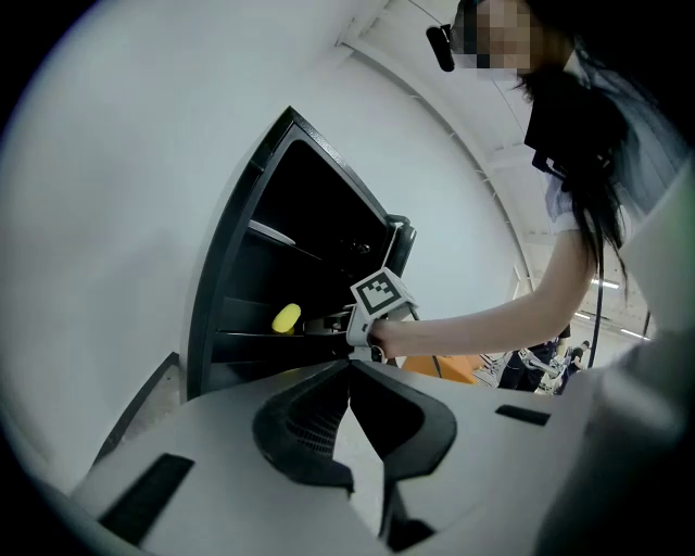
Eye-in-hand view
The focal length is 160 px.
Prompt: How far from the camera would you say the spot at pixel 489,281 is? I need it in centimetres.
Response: 195.2 centimetres

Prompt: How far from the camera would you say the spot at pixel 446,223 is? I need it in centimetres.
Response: 140.6 centimetres

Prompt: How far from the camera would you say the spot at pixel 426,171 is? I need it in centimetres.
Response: 123.2 centimetres

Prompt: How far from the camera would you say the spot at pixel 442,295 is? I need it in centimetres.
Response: 151.8 centimetres

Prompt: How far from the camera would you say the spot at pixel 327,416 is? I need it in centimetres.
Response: 7.9 centimetres

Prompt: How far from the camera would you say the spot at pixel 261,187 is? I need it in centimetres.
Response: 18.1 centimetres

